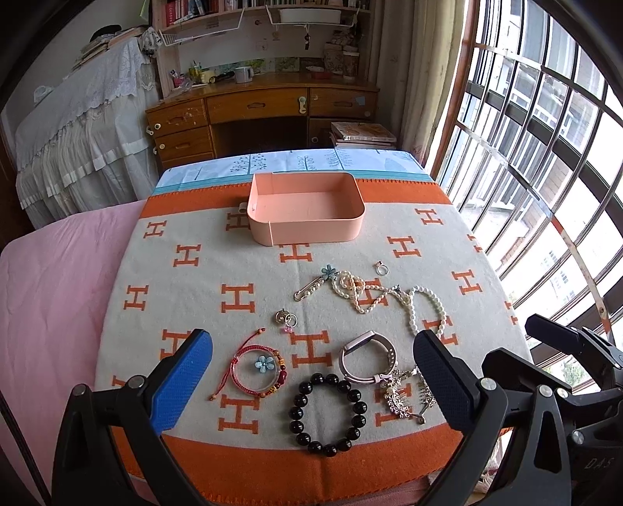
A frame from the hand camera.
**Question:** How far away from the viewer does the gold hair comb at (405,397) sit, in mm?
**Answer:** That's 229 millimetres.

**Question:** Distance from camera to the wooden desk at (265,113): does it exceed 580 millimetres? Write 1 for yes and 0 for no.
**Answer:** 1

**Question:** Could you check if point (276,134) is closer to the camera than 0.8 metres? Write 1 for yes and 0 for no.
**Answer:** 0

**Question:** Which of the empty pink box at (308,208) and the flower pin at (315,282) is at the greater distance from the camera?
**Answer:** It's the empty pink box.

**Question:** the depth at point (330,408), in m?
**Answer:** I'd estimate 0.226 metres.

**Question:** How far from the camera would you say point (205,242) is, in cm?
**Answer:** It's 36.5 centimetres away.

